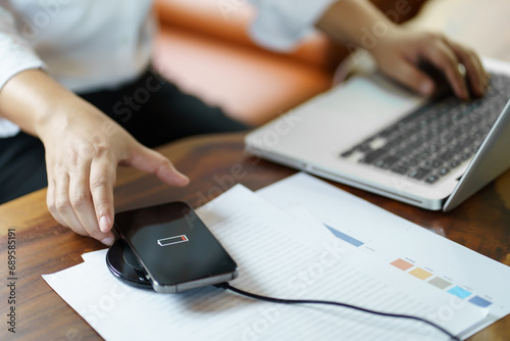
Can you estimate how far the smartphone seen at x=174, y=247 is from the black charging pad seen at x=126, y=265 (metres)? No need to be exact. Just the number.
0.05
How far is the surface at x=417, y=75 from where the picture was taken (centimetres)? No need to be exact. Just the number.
118
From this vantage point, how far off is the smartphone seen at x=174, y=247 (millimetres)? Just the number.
827
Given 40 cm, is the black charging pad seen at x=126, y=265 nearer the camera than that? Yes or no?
no
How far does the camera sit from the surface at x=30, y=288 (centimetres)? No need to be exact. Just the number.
82
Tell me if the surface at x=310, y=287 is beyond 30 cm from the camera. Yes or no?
yes
